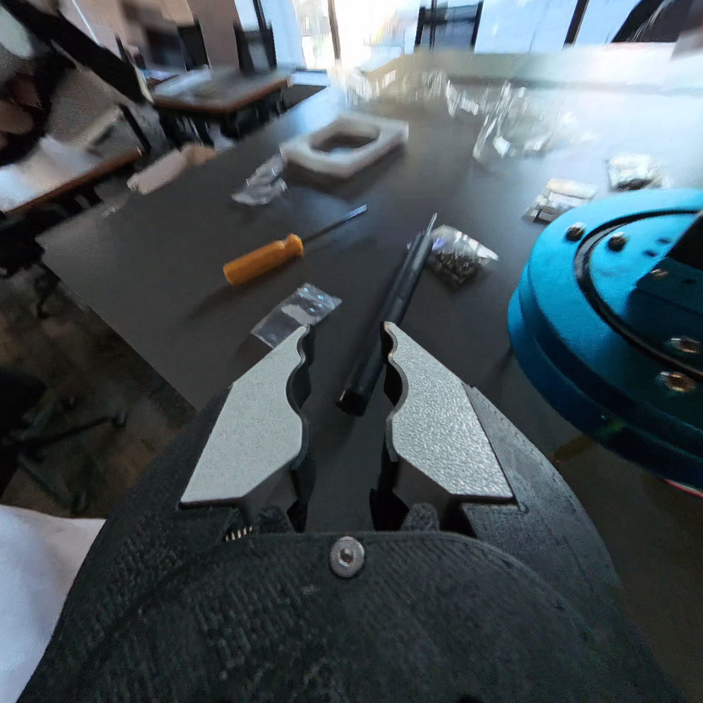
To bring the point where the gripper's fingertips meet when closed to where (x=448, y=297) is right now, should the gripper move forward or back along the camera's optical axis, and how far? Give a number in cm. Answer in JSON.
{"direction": "forward", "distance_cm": 5.8}

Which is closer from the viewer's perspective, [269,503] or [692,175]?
[269,503]

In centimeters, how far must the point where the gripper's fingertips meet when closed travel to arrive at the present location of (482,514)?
10.8

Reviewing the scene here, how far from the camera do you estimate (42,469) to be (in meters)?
1.47

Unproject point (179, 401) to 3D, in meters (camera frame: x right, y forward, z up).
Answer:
(-0.924, 1.585, -0.269)

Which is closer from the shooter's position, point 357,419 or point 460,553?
point 460,553

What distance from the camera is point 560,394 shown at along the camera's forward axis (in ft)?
0.35

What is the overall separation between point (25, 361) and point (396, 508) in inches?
109.28

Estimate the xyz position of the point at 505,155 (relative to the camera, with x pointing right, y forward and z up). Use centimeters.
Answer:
(16.2, 31.1, 20.7)

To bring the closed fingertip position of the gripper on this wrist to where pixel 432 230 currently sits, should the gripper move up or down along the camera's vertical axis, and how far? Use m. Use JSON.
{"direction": "up", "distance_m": 0.093}

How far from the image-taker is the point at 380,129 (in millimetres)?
366

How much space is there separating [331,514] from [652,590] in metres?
0.13

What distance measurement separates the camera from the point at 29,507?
4.476ft

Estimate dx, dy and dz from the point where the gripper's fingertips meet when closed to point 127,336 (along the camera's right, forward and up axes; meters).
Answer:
(-0.174, 0.079, -0.001)

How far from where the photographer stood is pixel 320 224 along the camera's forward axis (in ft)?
0.94

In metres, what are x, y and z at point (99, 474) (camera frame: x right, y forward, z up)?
(-1.204, 1.410, -0.589)

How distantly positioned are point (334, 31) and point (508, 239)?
15.468 feet

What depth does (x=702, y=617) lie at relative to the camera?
0.11 m

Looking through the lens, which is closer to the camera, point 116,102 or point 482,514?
point 482,514

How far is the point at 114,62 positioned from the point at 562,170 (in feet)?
1.16

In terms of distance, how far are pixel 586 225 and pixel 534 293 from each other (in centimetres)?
4.6

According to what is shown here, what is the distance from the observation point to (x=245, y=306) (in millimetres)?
233

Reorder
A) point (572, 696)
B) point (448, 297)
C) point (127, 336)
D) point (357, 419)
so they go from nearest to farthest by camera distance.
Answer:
point (572, 696) < point (357, 419) < point (448, 297) < point (127, 336)

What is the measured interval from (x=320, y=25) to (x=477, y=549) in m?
5.09

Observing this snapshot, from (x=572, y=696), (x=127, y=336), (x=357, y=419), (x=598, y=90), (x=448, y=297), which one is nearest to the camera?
(x=572, y=696)

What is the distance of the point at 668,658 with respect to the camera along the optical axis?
10.2 cm

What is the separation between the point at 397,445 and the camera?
0.244ft
